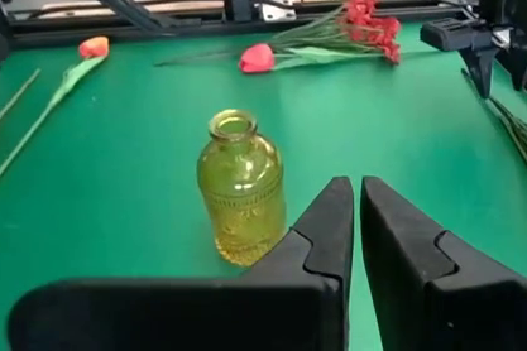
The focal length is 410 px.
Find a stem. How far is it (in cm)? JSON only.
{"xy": [508, 118], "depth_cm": 48.6}
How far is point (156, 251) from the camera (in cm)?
34.9
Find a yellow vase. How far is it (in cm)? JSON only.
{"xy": [239, 186], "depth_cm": 28.9}
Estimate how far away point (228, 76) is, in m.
0.565
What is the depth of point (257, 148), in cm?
29.9
